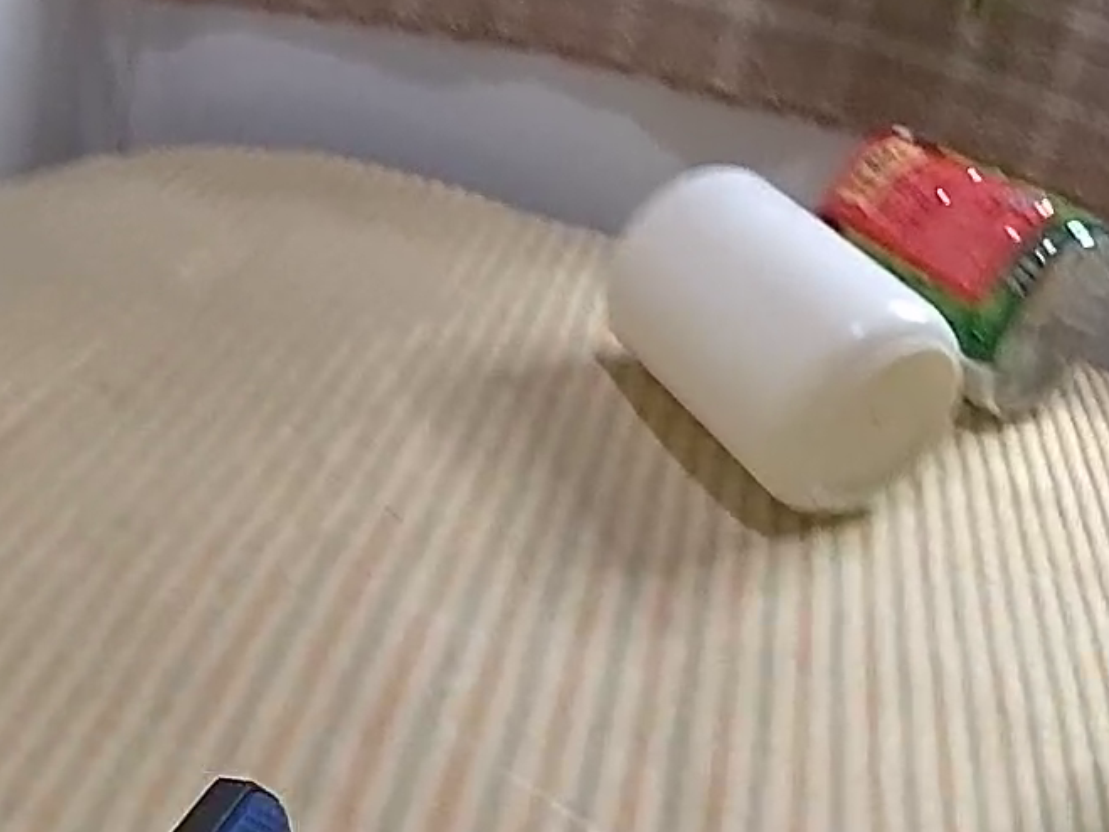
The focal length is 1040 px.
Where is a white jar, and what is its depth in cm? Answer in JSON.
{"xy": [810, 362], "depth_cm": 26.9}
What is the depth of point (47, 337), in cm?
27.3
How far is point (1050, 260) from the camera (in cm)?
33.6
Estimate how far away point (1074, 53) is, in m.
0.404
